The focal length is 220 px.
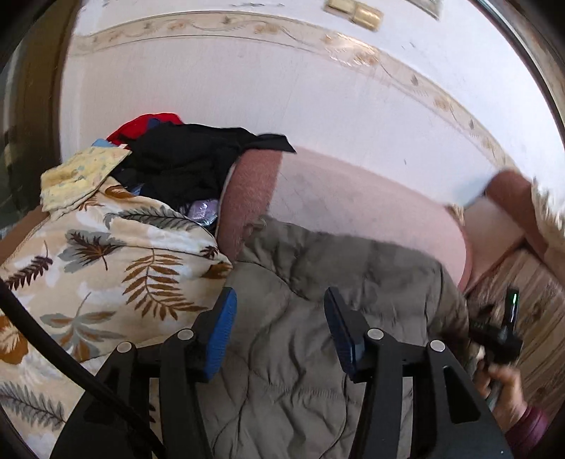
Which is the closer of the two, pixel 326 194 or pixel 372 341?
pixel 372 341

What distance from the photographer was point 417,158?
607 millimetres

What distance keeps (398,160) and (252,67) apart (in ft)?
1.782

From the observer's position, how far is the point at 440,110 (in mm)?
493

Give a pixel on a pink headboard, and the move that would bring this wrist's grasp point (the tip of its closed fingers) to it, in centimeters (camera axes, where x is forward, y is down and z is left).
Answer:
[353,197], offset (33.5, -12.1, -16.2)

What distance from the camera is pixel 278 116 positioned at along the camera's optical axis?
0.567 m

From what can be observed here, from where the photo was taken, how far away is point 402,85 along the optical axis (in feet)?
1.556

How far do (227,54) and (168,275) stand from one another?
23.93 inches

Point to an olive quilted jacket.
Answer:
(318, 300)

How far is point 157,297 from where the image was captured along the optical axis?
0.313 m

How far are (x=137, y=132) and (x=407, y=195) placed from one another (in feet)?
2.719

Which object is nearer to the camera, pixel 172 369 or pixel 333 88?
pixel 172 369

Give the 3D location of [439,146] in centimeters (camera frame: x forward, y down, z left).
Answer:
(56.6, -31.6, -55.7)

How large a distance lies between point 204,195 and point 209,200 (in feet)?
0.060

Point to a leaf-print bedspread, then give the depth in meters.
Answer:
(106, 254), 0.320 meters

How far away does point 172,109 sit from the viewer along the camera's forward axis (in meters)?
0.544

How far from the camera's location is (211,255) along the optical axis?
1.411ft

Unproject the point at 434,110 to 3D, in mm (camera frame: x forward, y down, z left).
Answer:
(498, -418, -511)

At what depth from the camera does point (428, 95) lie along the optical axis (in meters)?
0.472

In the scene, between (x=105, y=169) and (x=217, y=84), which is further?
(x=217, y=84)
